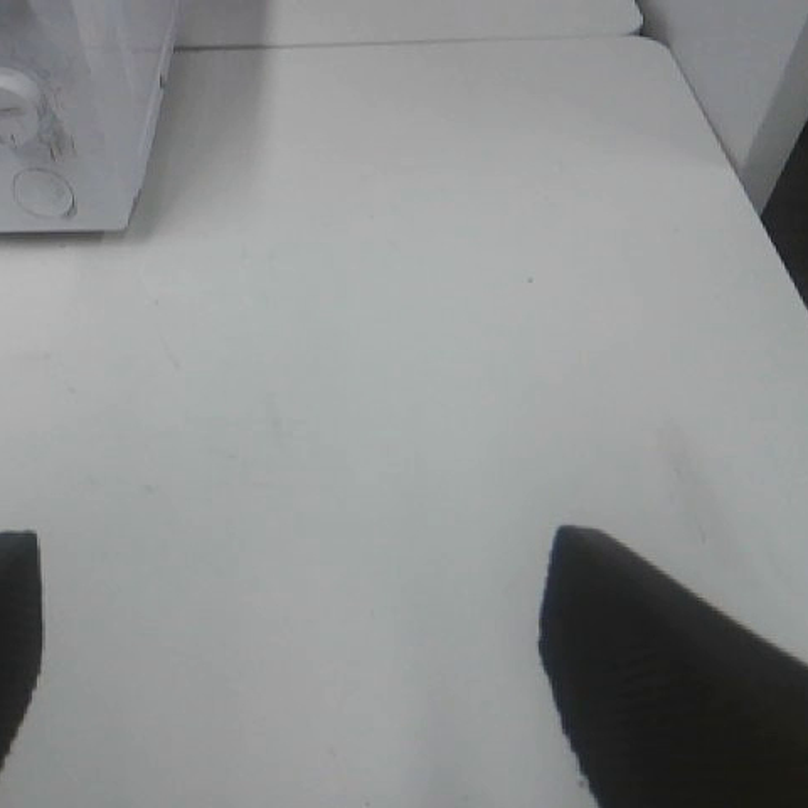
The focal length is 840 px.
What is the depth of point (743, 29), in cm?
55.7
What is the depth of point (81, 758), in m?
0.344
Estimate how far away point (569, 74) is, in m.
0.651
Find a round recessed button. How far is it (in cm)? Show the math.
Position in the image: (44, 194)
Edges: (14, 192), (71, 192)
Apparent size = 71 - 14 = 57 px
Real size ≈ 3.4 cm
Depth = focal length × real size / apparent size = 840 × 3.4 / 57 = 50.1 cm
